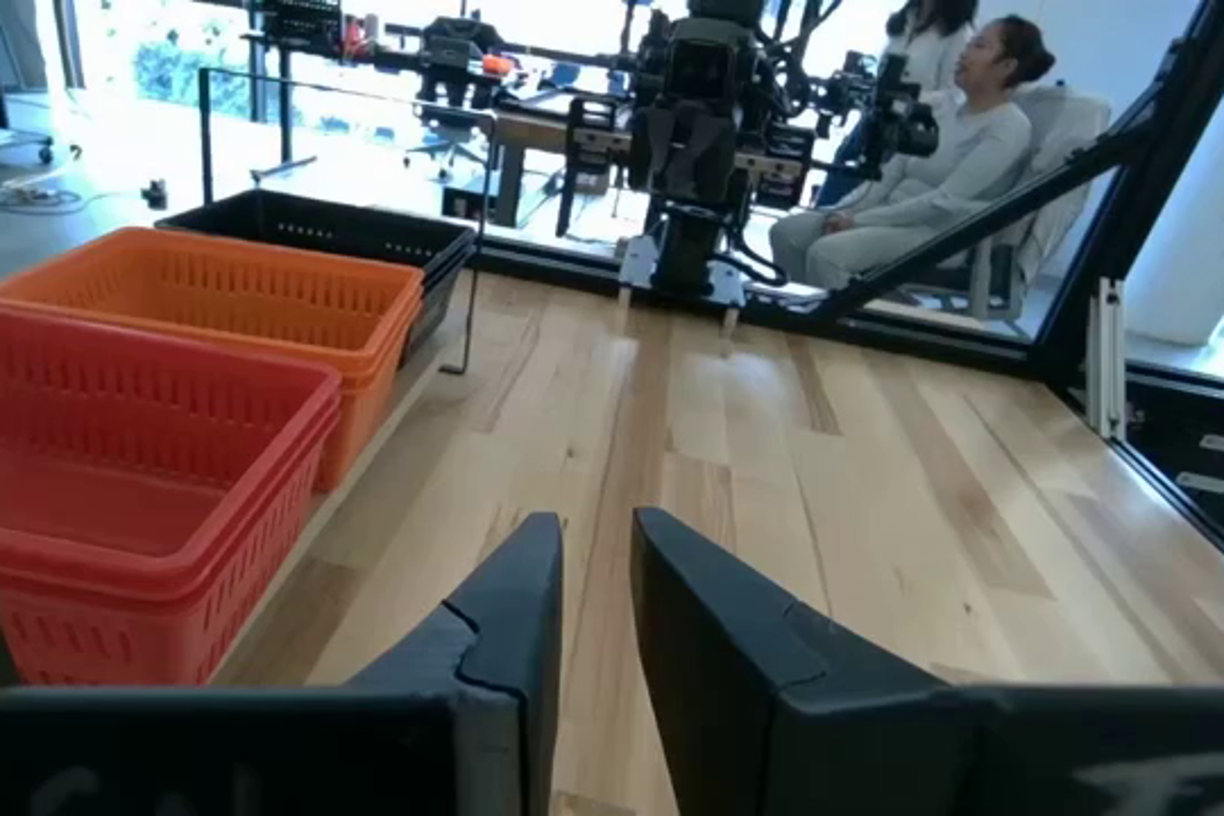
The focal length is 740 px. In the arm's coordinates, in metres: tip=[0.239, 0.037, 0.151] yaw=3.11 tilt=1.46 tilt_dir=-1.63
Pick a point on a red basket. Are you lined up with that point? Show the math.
Red basket: at (128, 440)
Spot straight below the gripper: below the image
Gap right in the image ≈ -0.154 m
Gap up in the image ≈ 0.164 m
Image right, in the arm's axes = (cos(yaw), sin(yaw)) = (cos(3.11), sin(3.11)) = (-1.000, 0.032)
Image up, in the arm's axes = (-sin(yaw), cos(yaw)) = (-0.032, -1.000)
Move = gap right × image right + gap up × image up = -0.154 × (-1.000, 0.032) + 0.164 × (-0.032, -1.000) = (0.149, -0.169) m
New position = tip + move = (0.239, 0.037) + (0.149, -0.169) = (0.388, -0.132) m
Distance to move = √(0.149² + (-0.169)²) = 0.225 m
Lined up (within 0.02 m)? 0.225 ≥ 0.02, so no
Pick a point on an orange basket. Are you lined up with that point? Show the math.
Orange basket: at (316, 307)
Spot straight below the gripper: below the image
Gap right in the image ≈ -0.106 m
Gap up in the image ≈ 0.266 m
Image right, in the arm's axes = (cos(yaw), sin(yaw)) = (cos(3.11), sin(3.11)) = (-1.000, 0.032)
Image up, in the arm's axes = (-sin(yaw), cos(yaw)) = (-0.032, -1.000)
Move = gap right × image right + gap up × image up = -0.106 × (-1.000, 0.032) + 0.266 × (-0.032, -1.000) = (0.097, -0.269) m
New position = tip + move = (0.239, 0.037) + (0.097, -0.269) = (0.336, -0.232) m
Distance to move = √(0.097² + (-0.269)²) = 0.286 m
Lined up (within 0.02 m)? 0.286 ≥ 0.02, so no
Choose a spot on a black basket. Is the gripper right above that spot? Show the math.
Black basket: at (264, 216)
Spot straight below the gripper: below the image
Gap right in the image ≈ -0.174 m
Gap up in the image ≈ 0.396 m
Image right, in the arm's axes = (cos(yaw), sin(yaw)) = (cos(3.11), sin(3.11)) = (-1.000, 0.032)
Image up, in the arm's axes = (-sin(yaw), cos(yaw)) = (-0.032, -1.000)
Move = gap right × image right + gap up × image up = -0.174 × (-1.000, 0.032) + 0.396 × (-0.032, -1.000) = (0.161, -0.402) m
New position = tip + move = (0.239, 0.037) + (0.161, -0.402) = (0.400, -0.365) m
Distance to move = √(0.161² + (-0.402)²) = 0.433 m
Lined up (within 0.02 m)? 0.433 ≥ 0.02, so no
